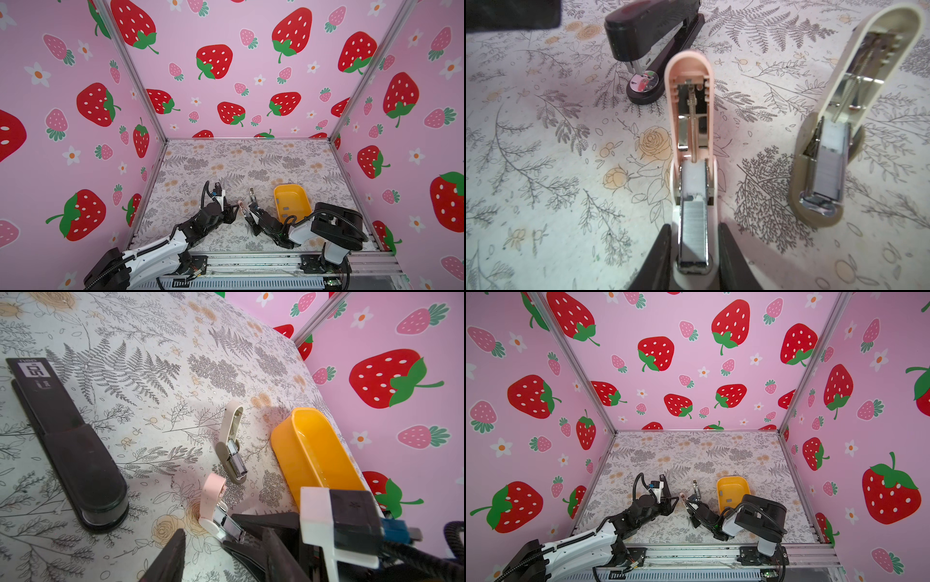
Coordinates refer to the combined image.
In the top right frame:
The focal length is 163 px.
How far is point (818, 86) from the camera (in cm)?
14.8
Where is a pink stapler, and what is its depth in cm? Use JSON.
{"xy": [686, 59], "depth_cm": 6.8}
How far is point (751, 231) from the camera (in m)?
0.098
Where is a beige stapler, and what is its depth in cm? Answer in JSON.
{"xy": [842, 126], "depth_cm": 9.9}
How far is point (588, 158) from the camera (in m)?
0.135
